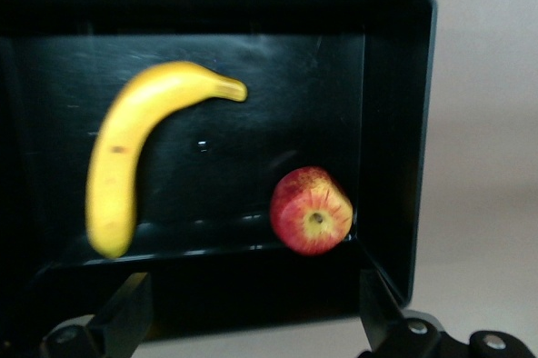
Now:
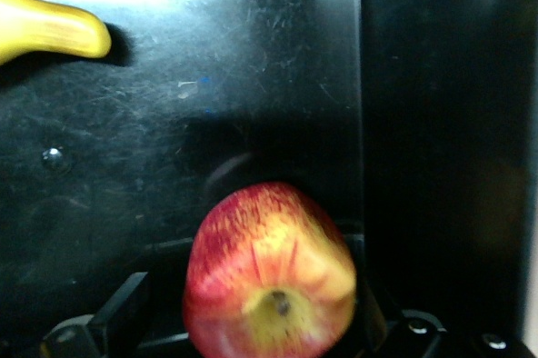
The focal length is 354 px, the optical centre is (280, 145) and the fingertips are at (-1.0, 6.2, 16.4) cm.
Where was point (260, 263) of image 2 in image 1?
[313, 198]
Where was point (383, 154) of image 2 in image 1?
[370, 156]
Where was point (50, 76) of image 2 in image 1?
[208, 106]
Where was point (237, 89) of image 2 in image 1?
[298, 117]
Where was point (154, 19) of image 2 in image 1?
[262, 82]
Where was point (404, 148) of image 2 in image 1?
[379, 153]
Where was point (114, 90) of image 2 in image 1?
[238, 114]
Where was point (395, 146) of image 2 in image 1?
[376, 152]
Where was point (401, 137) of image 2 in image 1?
[378, 147]
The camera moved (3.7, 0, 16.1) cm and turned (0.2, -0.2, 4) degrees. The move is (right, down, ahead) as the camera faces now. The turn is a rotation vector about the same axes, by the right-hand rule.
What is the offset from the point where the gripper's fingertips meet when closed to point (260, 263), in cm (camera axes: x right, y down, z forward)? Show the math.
In image 1: (313, 198)
Lens distortion: small
Corrected for the turn = (313, 198) rotated by (-0.2, 0.2, -4) degrees = (318, 197)
Shift in y = 197 - 263 = -66 px
Pixels from centre = 197 - 145 = 52 px
Depth = (focal length * move down - pixels from centre * move ahead) / shift = (354 * 0 - 52 * 16.1) / (-66) = (0 - 837.2) / (-66) = -837.2 / (-66) = 12.7 cm
Right of the camera = (x - centre x) * depth / focal length = (260 - 280) * 12.7 / 354 = -0.7 cm
Down from the camera = (y - centre y) * depth / focal length = (263 - 145) * 12.7 / 354 = 4.2 cm
Offset = (right, down, depth) - fingertips = (-0.7, 4.2, 12.7) - (-1.0, 6.2, 16.4) = (0.3, -2.0, -3.7) cm
Between the fingers? no
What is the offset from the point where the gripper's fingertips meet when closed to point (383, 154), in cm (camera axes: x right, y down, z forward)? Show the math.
In image 1: (370, 156)
Lens distortion: small, but there's too little parallax to triangulate reliably
Depth by eye ~ 16.9 cm
Right of the camera = (x - centre x) * depth / focal length = (383 - 280) * 16.9 / 354 = 4.9 cm
Down from the camera = (y - centre y) * depth / focal length = (154 - 145) * 16.9 / 354 = 0.4 cm
Offset = (right, down, depth) - fingertips = (4.9, 0.4, 16.9) - (-1.0, 6.2, 16.4) = (5.9, -5.8, 0.5) cm
Between the fingers? no
